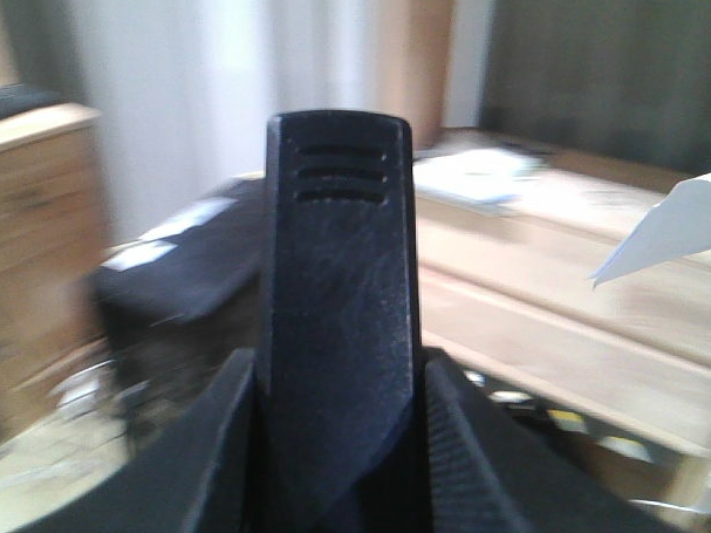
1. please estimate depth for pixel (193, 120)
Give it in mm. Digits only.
1676
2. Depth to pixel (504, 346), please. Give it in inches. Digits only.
41
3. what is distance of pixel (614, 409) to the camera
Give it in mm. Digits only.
998
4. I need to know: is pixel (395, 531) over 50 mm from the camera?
yes
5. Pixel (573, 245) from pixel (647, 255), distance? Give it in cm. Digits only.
56
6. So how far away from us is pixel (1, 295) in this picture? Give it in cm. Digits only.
129
